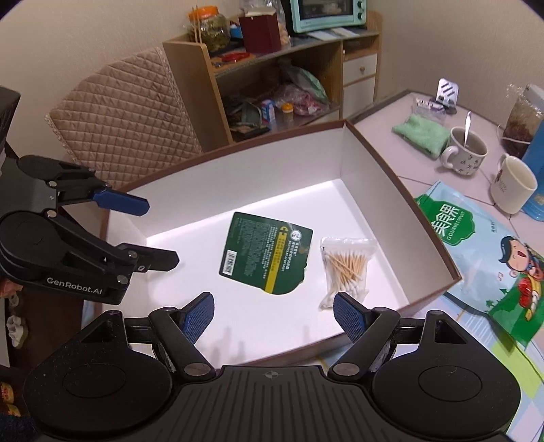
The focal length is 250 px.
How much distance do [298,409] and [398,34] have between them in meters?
1.356

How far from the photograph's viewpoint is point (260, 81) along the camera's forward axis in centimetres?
111.0

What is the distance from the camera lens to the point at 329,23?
768 mm

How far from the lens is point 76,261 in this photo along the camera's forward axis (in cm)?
11.0

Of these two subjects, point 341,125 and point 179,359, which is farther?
point 341,125

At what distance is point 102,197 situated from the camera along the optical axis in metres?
0.184

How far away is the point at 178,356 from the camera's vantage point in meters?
0.063

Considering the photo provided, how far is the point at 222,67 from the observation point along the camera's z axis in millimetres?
643

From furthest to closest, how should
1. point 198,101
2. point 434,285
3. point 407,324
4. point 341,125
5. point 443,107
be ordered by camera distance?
point 198,101 → point 443,107 → point 341,125 → point 434,285 → point 407,324

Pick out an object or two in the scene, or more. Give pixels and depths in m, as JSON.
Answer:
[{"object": "quilted chair", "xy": [125, 115], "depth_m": 0.662}, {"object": "dark green card packet", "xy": [267, 253], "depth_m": 0.328}, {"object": "blue-green snack bag", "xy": [482, 251], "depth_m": 0.250}]

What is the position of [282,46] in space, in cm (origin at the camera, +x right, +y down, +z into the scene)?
(3.9, -66.2, 70.6)

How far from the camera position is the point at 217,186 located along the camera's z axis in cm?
34.6

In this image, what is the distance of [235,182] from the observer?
351 mm

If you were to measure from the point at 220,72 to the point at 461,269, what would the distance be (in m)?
0.768

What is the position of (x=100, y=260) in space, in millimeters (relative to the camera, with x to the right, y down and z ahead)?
(-105, 15, 131)

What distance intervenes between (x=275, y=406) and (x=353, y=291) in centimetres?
24.3

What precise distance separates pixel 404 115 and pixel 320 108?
1.946 ft

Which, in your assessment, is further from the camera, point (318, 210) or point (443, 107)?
point (443, 107)
